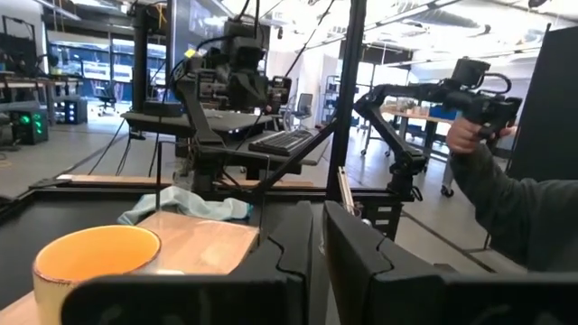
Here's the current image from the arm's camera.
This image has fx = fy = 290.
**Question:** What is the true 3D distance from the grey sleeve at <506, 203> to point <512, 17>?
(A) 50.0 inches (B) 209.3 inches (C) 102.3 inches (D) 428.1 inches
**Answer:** (B)

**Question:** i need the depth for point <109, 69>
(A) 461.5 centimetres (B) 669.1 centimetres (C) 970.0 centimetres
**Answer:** (A)

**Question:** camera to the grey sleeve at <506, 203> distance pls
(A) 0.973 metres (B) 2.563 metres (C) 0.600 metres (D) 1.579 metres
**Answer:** (C)

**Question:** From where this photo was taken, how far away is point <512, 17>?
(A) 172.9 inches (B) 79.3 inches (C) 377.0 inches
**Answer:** (A)

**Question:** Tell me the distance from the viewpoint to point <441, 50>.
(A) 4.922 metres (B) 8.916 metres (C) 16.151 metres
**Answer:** (A)

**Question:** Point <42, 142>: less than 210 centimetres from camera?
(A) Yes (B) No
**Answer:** (B)

